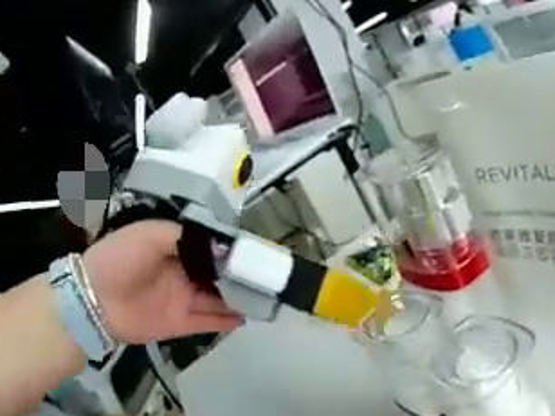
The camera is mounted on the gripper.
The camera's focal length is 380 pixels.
How far is the white tube at column 554, row 263 from where the picture was taken? Approximately 0.078 metres.
What's the camera's distance to point column 413, row 283? 0.138 metres, roughly.
How much farther away does point column 18, row 206 sit than point column 330, row 35? It's 2.555 metres deeper.
Quick one: point column 146, row 373 or point column 155, row 319, which is farther out from the camera? Point column 146, row 373 lies farther out.
